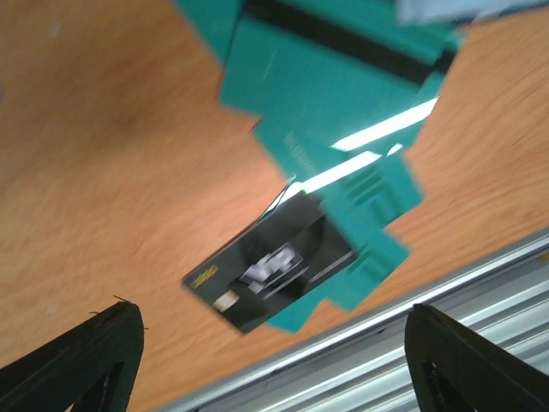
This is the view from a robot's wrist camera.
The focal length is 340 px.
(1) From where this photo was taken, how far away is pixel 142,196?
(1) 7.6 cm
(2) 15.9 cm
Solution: (2)
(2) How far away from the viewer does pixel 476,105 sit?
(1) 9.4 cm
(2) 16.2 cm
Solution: (2)
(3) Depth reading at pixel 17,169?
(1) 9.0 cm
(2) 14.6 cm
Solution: (2)
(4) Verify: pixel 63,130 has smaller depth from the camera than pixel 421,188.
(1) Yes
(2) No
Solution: (1)
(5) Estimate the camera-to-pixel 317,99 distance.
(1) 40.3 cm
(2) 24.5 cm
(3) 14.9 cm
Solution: (3)
